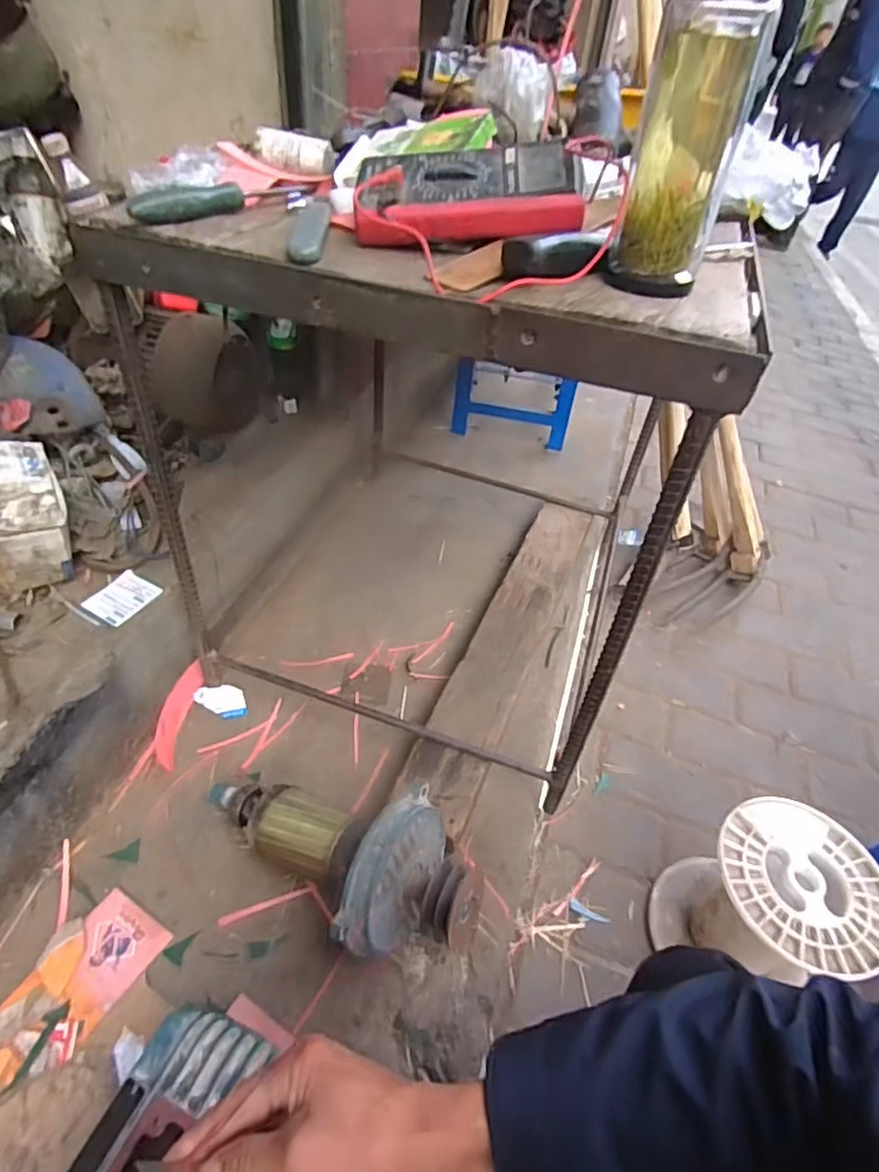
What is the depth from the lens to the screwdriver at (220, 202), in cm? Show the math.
Edge pixels: (128, 215), (310, 186)
True size parallel to the image plane: about 15.6 cm
Size in pixels = sqrt((310 - 128)^2 + (215 - 186)^2) = 184 px
Focal length: about 600 px
Distance from the camera = focal length * true size / size in pixels = 600 * 15.6 / 184 = 50.9 cm
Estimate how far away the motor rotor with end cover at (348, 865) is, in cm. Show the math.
Edge pixels: (211, 789), (470, 937)
True size parallel to the image plane: about 32.5 cm
Size in pixels = sqrt((470 - 211)^2 + (937 - 789)^2) = 298 px
Distance from the camera = focal length * true size / size in pixels = 600 * 32.5 / 298 = 65.4 cm
